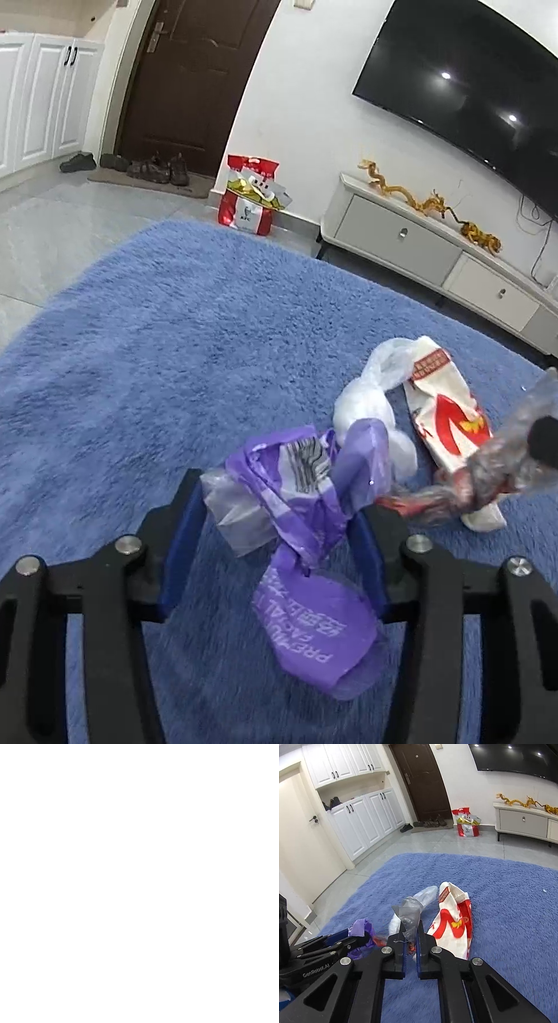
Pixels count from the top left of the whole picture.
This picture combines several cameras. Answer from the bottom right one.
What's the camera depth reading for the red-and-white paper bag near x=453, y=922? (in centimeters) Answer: 16.2 centimeters
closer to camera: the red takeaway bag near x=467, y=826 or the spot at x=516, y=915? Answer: the spot at x=516, y=915
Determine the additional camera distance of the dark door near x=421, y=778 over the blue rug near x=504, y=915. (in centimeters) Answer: 169.9 centimeters
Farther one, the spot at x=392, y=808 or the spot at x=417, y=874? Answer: the spot at x=392, y=808
